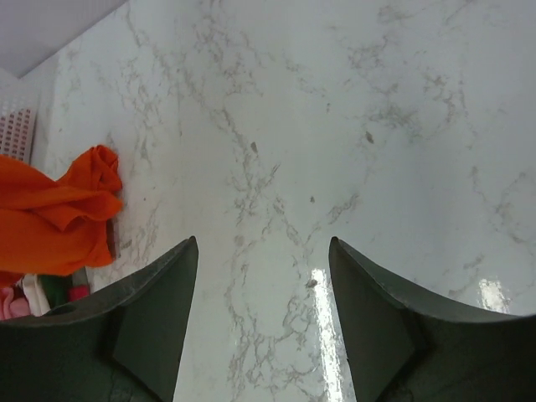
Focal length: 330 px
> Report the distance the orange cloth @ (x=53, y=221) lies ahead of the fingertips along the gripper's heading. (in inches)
In the pointing direction, the distance still to close between the jaws and the orange cloth @ (x=53, y=221) is 6.5 inches.
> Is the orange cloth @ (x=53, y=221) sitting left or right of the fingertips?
Measured against the claw, the orange cloth @ (x=53, y=221) lies left.
